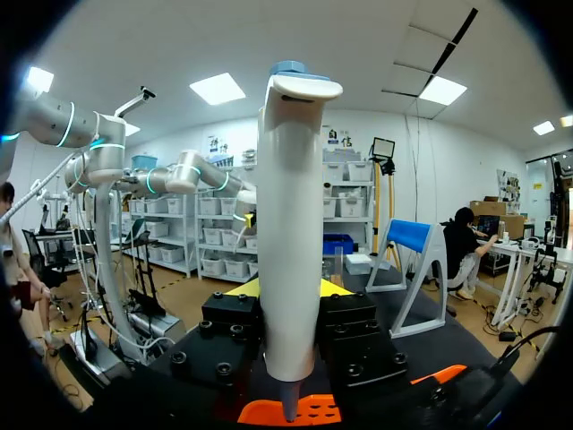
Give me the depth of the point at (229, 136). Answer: It's 294.5cm away.
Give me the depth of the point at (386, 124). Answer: It's 250.3cm away.
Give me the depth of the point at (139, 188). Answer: It's 73.9cm away.
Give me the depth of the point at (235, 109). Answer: It's 266.8cm away.
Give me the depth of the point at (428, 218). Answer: It's 238.6cm away.
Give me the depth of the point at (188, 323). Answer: It's 132.1cm away.
